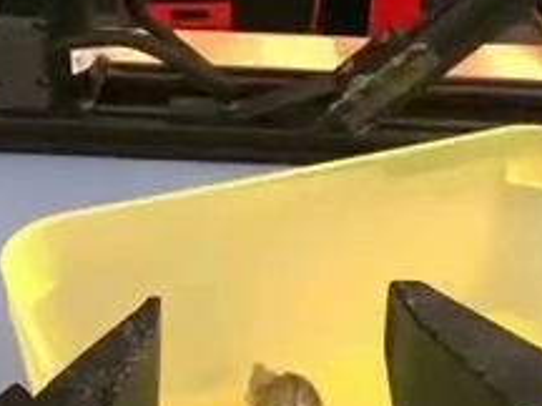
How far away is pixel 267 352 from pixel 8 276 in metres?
0.092

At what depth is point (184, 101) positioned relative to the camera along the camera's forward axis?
37.0 centimetres

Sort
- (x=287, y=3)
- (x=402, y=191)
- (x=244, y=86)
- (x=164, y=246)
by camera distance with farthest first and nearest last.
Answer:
(x=287, y=3) → (x=244, y=86) → (x=402, y=191) → (x=164, y=246)

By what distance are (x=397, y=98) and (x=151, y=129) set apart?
10.7cm

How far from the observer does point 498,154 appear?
0.272 metres

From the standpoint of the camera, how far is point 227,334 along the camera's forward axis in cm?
23.7

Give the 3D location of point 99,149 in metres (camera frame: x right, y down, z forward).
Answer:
(-0.076, -0.024, 0.351)

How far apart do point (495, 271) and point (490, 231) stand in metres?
0.015

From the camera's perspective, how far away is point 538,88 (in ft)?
1.404

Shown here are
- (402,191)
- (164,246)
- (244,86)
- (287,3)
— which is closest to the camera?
(164,246)

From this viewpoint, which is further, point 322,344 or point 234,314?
point 322,344

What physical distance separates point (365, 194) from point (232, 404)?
0.073 meters

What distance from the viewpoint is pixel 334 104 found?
0.356m

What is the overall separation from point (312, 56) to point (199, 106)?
136mm

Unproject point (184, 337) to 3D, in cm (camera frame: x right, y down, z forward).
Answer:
(-2.5, 3.8, 22.9)

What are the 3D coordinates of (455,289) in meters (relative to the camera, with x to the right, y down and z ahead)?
(0.061, 0.029, 0.282)

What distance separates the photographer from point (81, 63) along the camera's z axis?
0.363m

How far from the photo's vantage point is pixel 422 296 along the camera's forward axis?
0.326 ft

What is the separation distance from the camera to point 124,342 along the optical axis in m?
0.083

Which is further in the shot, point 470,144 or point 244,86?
point 244,86

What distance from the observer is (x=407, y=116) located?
1.277 ft

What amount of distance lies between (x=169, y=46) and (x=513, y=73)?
0.220 metres
